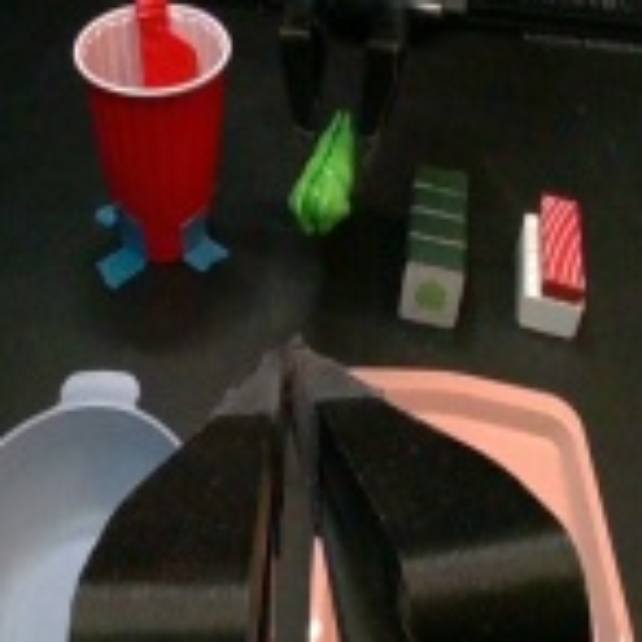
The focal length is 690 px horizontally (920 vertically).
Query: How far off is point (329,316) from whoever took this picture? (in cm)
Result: Looks like 49.8 cm.
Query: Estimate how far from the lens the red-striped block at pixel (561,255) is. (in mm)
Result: The red-striped block at pixel (561,255) sits about 505 mm away.
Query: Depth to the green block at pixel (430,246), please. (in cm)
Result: Looks like 48.2 cm.
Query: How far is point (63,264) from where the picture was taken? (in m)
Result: The camera is 0.514 m from point (63,264).
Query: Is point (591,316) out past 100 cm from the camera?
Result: no
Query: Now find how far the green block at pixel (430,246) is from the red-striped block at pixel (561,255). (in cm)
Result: They're about 10.1 cm apart.
